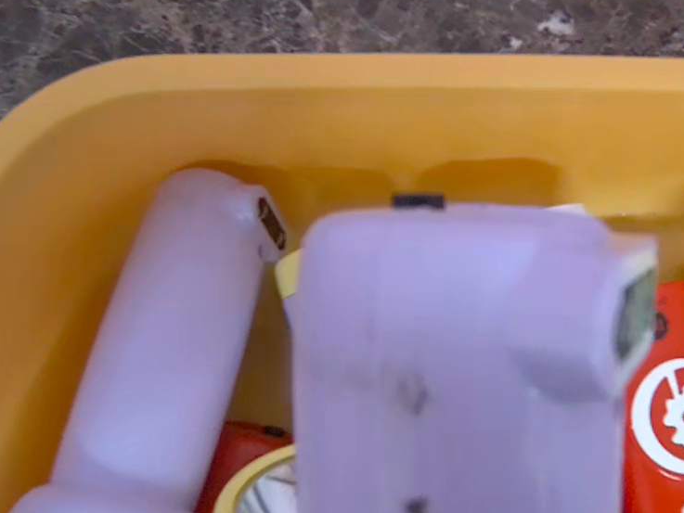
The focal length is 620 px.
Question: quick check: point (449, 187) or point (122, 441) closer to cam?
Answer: point (122, 441)

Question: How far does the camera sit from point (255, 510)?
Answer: roughly 15.5 centimetres

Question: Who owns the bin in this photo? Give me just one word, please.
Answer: Unknown

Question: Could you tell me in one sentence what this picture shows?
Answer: Two pale purple, rounded parts are seen in or over a yellow-orange bin that holds some red items, with a dark speckled surface behind it.

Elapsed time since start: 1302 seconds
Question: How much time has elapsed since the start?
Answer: 1302 seconds

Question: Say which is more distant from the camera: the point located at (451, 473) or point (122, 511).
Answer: point (122, 511)

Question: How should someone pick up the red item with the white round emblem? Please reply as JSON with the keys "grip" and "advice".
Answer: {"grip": "gentle", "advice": "Clear whatever is in the way first, then hold it by its edges and lift it slowly."}

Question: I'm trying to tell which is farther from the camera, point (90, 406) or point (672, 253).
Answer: point (672, 253)

